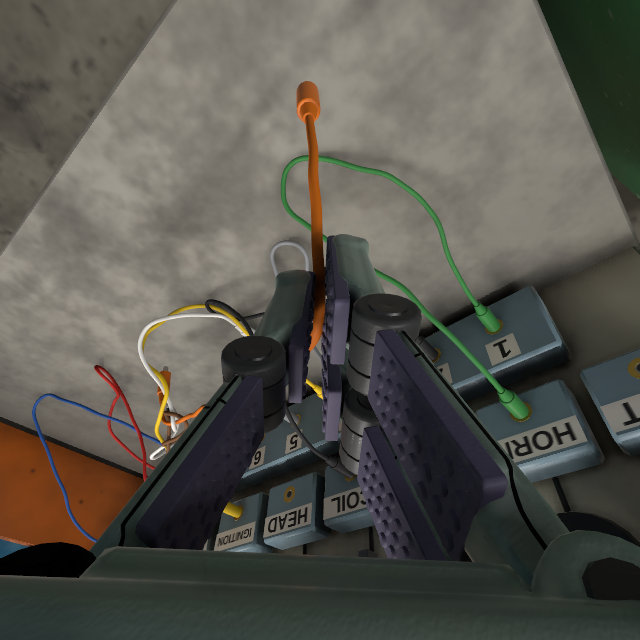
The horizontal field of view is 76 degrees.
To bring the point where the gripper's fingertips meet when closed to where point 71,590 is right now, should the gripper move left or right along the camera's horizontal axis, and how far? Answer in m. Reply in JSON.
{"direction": "left", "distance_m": 0.020}

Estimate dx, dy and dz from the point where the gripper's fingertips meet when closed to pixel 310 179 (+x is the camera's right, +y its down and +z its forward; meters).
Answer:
(-0.003, -0.052, 0.023)

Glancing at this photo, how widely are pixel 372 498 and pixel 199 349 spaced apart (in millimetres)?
423

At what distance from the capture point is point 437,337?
1.380ft

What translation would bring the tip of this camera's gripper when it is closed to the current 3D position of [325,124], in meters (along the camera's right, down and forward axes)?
(0.005, -0.144, 0.172)

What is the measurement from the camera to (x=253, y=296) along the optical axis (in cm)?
42.3

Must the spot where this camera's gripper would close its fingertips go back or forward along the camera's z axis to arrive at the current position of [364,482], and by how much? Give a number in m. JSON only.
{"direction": "back", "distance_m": 0.035}

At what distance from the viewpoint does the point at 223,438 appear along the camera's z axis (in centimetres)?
7.3

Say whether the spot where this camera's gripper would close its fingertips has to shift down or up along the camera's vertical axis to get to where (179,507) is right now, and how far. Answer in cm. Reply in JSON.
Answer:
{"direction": "down", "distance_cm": 2.9}

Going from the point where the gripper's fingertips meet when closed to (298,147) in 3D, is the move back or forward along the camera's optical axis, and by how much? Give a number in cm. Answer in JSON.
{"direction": "forward", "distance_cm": 18.5}

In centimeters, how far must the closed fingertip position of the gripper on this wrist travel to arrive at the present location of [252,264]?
27.7

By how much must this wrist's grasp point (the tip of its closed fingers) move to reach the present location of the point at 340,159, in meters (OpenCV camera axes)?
(0.016, -0.125, 0.190)

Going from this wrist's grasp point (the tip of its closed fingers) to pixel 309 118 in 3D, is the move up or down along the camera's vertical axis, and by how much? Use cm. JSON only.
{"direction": "up", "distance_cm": 9.3}

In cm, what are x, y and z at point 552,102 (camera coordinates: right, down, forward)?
(16.3, -15.3, 28.8)

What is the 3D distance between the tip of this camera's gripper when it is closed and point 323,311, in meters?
0.011

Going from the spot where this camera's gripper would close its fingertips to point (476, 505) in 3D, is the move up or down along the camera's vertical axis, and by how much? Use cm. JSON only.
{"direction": "down", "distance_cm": 2.5}

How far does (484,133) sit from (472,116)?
0.055 feet

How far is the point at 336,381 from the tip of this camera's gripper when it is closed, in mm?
28

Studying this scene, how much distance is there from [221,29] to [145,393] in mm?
440

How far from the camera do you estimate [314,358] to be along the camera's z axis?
1.604 feet
